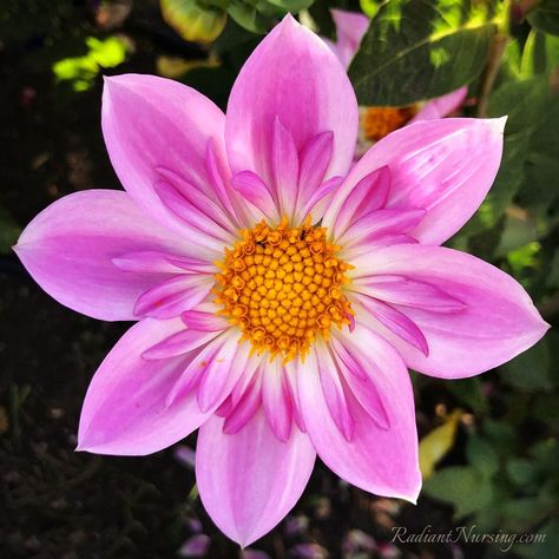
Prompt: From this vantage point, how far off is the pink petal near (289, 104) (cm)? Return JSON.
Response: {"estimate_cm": 18.5}

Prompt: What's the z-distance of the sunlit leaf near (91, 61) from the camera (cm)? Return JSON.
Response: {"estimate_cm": 30.7}

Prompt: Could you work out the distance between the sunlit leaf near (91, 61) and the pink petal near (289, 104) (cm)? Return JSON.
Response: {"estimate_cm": 13.6}

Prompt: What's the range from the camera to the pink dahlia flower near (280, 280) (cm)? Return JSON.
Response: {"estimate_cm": 20.2}

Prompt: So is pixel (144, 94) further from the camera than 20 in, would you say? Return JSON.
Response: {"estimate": false}

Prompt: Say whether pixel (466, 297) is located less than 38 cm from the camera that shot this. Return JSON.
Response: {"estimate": true}

